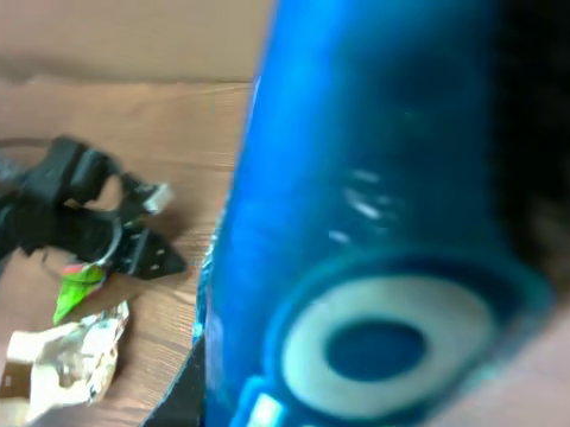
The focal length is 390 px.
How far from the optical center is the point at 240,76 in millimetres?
675

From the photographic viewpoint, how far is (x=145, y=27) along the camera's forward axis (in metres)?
0.607

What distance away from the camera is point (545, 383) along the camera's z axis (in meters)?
0.433

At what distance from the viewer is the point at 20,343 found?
579 millimetres

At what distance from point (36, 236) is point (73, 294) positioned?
0.837 ft

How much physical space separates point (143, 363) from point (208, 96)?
464mm

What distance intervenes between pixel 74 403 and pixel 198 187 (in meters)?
0.384

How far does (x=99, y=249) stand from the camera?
450mm

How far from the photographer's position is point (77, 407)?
0.557m

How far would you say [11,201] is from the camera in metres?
0.343

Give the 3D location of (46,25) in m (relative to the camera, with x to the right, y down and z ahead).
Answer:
(-0.437, -0.346, 0.663)

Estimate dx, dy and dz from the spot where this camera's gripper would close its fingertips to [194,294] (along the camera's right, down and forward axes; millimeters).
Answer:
(-128, 88, 475)

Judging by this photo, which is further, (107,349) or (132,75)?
(132,75)

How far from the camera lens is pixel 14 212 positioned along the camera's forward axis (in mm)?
344

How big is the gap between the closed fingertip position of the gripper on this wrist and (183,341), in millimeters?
501

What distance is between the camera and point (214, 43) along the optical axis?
608 mm

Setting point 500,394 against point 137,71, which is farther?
point 137,71

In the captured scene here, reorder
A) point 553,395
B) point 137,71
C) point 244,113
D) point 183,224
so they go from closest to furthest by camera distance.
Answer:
point 553,395, point 183,224, point 244,113, point 137,71

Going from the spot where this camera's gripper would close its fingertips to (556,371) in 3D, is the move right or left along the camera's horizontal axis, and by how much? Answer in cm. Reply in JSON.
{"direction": "right", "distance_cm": 29.6}

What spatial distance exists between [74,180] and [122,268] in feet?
0.421

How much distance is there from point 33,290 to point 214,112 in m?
0.457

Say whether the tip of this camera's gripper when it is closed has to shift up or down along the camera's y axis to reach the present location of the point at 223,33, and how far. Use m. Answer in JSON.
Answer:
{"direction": "up", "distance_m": 0.311}

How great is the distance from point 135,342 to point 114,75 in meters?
0.544

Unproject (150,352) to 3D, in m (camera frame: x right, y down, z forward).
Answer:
(-0.201, 0.208, 0.557)

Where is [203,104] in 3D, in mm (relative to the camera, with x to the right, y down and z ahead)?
(-149, -198, 690)

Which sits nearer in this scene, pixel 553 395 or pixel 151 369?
pixel 553 395

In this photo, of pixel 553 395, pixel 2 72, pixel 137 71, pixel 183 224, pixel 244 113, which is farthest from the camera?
pixel 2 72
